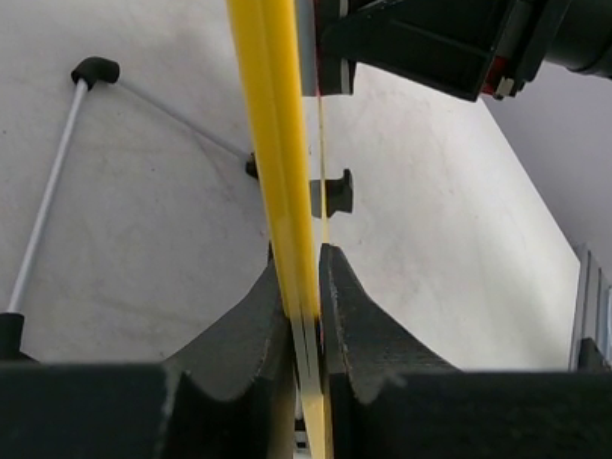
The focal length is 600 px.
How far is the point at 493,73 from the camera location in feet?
0.932

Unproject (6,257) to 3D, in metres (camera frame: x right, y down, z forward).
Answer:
(-0.113, 0.010, 0.226)

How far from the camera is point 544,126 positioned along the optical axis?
0.788m

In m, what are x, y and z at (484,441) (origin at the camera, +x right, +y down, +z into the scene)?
(0.009, 0.011, 0.032)

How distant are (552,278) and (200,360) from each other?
0.677 meters

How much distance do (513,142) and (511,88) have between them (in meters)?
0.571

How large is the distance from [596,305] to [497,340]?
12.56 inches

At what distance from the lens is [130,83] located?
0.306 m

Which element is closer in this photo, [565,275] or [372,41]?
[372,41]

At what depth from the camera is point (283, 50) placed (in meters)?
0.059

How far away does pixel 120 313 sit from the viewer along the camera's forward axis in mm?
252

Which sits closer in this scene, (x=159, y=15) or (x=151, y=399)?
(x=151, y=399)

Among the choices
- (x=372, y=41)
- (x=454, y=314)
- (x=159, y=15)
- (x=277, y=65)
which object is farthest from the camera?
(x=454, y=314)

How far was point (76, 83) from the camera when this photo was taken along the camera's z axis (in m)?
0.281

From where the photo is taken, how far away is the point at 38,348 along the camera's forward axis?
22.2 cm

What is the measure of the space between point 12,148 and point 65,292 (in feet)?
0.210

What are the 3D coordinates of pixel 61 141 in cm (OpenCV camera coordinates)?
(-10.9, -3.9, 26.3)

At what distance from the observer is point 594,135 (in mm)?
765

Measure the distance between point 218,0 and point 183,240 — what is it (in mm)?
194

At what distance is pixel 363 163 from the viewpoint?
0.458m

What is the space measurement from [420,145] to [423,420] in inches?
21.07

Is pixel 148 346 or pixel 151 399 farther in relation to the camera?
pixel 148 346

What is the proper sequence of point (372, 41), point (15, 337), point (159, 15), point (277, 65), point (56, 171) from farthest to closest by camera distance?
1. point (159, 15)
2. point (372, 41)
3. point (56, 171)
4. point (15, 337)
5. point (277, 65)
